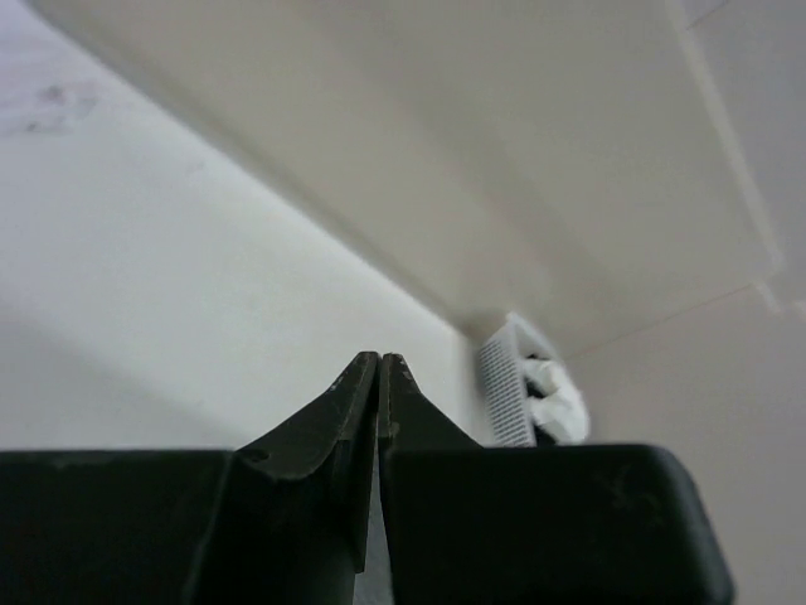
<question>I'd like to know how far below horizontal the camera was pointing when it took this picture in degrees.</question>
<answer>about 30 degrees</answer>
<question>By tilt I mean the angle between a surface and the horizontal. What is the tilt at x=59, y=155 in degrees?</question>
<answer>about 0 degrees</answer>
